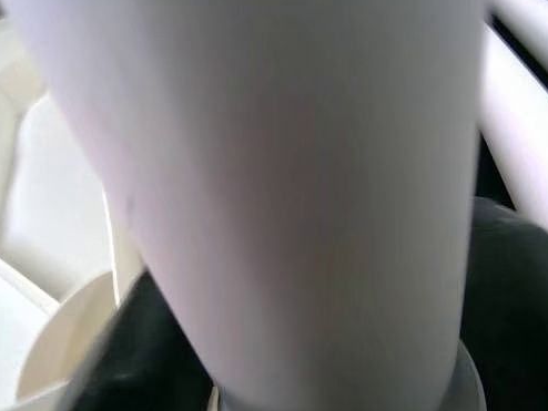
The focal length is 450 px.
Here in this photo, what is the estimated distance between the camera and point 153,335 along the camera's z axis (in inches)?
2.48

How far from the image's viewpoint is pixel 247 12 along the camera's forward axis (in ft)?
0.13

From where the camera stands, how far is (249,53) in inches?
1.66

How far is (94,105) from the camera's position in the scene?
0.170 feet

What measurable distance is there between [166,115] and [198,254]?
18 millimetres

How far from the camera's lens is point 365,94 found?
44 millimetres

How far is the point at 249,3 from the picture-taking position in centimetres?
4.0

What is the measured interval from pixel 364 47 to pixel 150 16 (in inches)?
0.81

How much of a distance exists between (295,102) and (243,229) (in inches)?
0.64

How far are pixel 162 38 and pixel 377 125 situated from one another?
0.075 ft

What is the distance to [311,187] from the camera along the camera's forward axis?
48 mm

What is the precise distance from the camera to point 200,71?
4.3 cm

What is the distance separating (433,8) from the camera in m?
0.04

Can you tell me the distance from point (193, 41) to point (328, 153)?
0.057 feet

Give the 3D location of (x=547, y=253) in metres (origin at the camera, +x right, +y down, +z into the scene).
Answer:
(0.041, 0.007, 0.064)

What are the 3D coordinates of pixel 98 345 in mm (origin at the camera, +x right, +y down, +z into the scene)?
(-25, 20, 65)

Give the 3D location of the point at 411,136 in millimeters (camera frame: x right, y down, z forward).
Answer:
(15, -7, 47)

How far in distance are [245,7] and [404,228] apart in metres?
0.03
